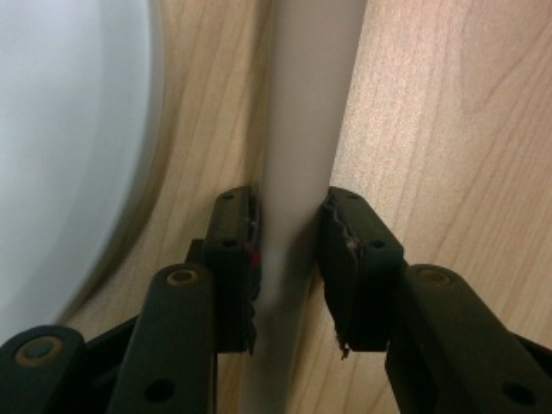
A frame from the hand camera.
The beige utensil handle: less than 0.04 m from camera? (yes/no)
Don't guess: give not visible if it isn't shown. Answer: no
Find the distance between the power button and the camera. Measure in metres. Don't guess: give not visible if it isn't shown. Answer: not visible
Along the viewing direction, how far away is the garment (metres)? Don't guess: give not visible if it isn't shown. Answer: not visible
